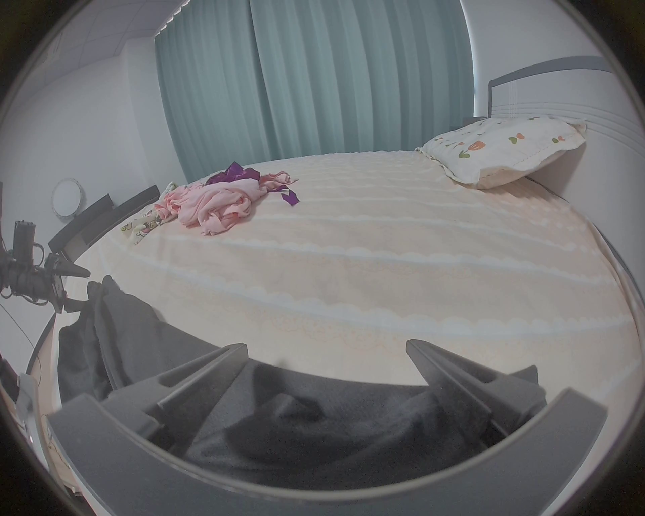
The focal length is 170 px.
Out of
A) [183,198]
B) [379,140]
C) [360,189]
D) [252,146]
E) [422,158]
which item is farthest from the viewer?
[252,146]

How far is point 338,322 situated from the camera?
0.406ft

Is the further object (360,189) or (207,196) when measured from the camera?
(360,189)

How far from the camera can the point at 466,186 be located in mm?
294

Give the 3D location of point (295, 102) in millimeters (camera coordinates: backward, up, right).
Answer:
(-1086, 1223, -209)

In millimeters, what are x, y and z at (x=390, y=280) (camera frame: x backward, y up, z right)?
(-148, -20, 61)

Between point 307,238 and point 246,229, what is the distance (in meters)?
0.118

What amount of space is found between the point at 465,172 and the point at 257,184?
0.487 metres

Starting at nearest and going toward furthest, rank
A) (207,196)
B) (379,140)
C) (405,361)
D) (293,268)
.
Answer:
(405,361) → (293,268) → (207,196) → (379,140)

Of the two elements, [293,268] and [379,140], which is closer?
[293,268]

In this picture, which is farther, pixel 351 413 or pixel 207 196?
pixel 207 196

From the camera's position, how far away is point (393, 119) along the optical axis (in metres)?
0.975

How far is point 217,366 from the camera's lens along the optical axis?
60 millimetres

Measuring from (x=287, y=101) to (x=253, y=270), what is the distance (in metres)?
1.573

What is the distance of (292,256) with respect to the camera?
0.195 metres

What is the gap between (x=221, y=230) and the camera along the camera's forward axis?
0.279 meters

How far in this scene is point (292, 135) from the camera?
127.0 cm

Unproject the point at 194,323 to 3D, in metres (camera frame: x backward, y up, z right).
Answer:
(-0.135, -0.062, -0.119)

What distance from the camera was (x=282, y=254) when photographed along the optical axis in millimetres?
200

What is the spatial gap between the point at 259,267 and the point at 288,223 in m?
0.100

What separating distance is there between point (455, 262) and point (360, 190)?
0.242m

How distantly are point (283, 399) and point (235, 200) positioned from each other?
315mm

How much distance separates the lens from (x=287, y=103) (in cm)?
110.5
